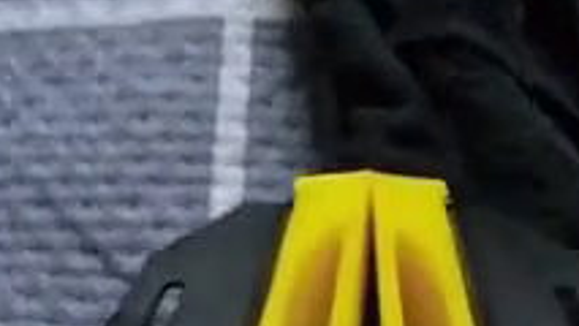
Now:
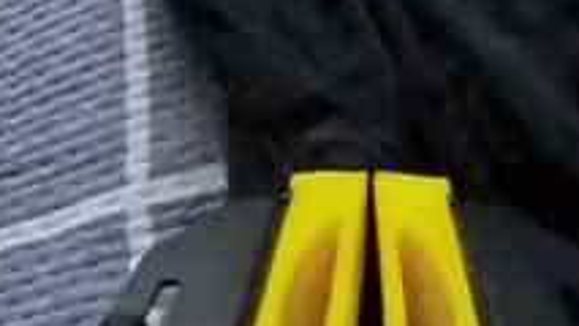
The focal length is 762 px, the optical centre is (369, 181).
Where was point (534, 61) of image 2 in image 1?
out of view
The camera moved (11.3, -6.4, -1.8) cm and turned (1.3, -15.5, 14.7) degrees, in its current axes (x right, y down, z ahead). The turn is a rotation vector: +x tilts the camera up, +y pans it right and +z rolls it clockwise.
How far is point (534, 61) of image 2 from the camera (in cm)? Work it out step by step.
Same point in image 1: out of view, so can't triangulate
Estimated depth ≈ 25.6 cm
